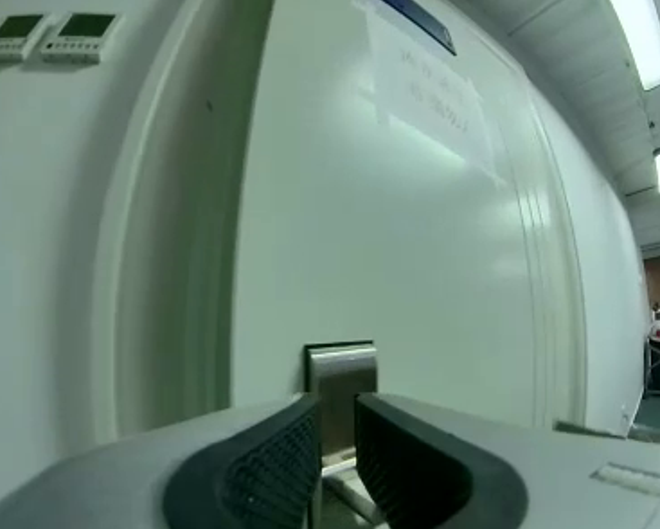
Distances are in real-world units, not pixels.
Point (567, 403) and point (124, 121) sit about 41.2 inches from each other.
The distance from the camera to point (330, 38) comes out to 10.7 inches.
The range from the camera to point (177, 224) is 8.4 inches.
